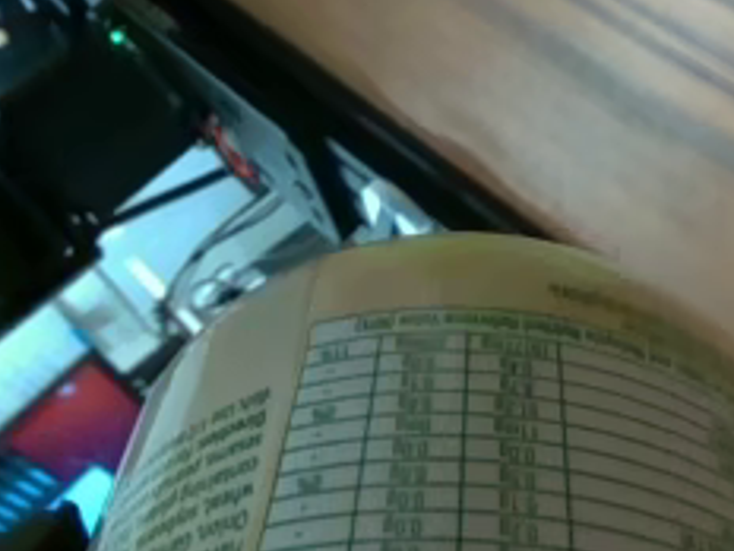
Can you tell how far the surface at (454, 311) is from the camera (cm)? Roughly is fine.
I'd estimate 8 cm.
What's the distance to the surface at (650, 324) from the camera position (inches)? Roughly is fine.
Approximately 3 in.
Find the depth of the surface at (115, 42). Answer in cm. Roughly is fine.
Approximately 38 cm.
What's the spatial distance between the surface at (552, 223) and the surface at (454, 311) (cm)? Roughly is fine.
Estimated: 22 cm.
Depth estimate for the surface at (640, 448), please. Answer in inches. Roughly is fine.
Close to 3 in.
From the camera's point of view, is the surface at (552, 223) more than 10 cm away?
Yes
